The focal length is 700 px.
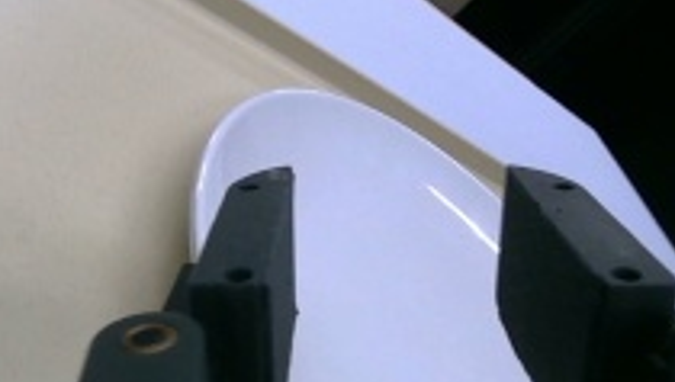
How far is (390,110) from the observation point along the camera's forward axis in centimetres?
30.7

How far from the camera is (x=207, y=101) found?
0.22m

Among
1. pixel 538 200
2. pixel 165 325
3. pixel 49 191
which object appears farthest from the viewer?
pixel 49 191

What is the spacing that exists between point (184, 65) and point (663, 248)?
475 millimetres

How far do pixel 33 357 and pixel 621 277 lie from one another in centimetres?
10.0

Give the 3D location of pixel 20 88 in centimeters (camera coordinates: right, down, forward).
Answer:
(-7.6, -2.5, 16.7)

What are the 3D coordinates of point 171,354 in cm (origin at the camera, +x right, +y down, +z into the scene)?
(-1.6, 1.5, 6.6)

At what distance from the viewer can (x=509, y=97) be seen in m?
0.52

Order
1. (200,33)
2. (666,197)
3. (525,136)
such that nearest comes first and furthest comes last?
1. (200,33)
2. (525,136)
3. (666,197)

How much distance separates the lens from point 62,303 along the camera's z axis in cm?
13.7

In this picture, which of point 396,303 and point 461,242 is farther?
point 461,242

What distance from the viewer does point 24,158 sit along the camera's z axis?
0.15 m

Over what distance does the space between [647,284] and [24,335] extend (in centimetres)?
10.5

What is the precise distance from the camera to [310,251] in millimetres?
208

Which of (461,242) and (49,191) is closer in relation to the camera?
(49,191)

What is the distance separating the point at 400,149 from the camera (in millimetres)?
271

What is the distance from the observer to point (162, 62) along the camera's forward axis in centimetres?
21.7

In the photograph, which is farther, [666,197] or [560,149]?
[666,197]

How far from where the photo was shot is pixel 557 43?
138.3cm

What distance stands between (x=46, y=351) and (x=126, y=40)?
0.11 metres

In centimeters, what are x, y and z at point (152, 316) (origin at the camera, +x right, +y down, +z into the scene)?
(-1.9, 1.3, 7.3)

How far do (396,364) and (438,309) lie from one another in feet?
0.14

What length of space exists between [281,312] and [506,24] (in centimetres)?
143.1
